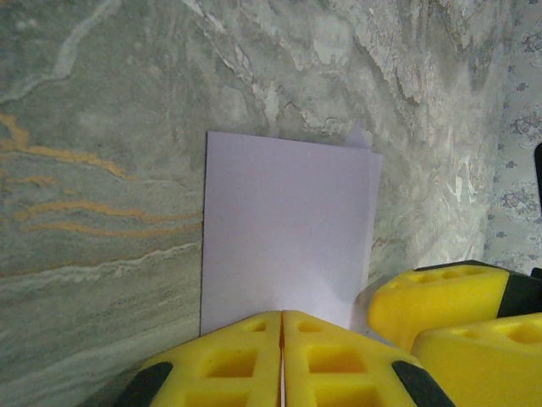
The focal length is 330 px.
### Depth estimate for the point at (x=400, y=16), please. Answer in inches. Return JSON.
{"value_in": 5.7}

### Find the depth of the point at (x=325, y=92). Answer in inches. Return JSON.
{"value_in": 4.2}

### what is distance of the point at (x=168, y=339) to the camera
Answer in inches. Return JSON.
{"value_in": 2.8}

### Is the point at (x=210, y=181) less than 2 inches out from the lens? Return JSON.
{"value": false}

### how far between the point at (x=300, y=276) and the point at (x=139, y=358)
Answer in inches. Return JSON.
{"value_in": 2.2}

### Which is closest to the camera between the point at (x=139, y=358) and the point at (x=300, y=276)? Return JSON.
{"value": "point at (x=139, y=358)"}

